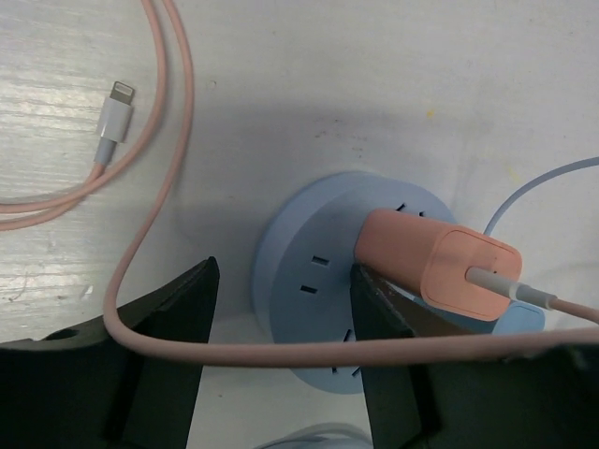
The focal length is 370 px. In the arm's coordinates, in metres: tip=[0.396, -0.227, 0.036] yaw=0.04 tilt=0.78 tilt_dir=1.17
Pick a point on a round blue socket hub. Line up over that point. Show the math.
Round blue socket hub: at (304, 256)
Going straight down, the gripper lands at: (283, 270)
Error right in the picture ≈ 0.007 m
Error up in the picture ≈ 0.006 m
Picture right, in the arm's axes = (cos(yaw), sin(yaw)) = (cos(0.04), sin(0.04)) = (0.999, 0.040)
Picture up, in the arm's axes = (-sin(yaw), cos(yaw)) = (-0.040, 0.999)
Move = error right × picture right + error up × picture up = 0.007 × (0.999, 0.040) + 0.006 × (-0.040, 0.999) = (0.007, 0.006) m
Target = tip + move = (0.396, -0.227) + (0.007, 0.006) = (0.403, -0.221) m
Distance to move = √(0.007² + 0.006²) = 0.009 m
Lined up before moving (within 0.02 m)? 0.009 < 0.02, so yes
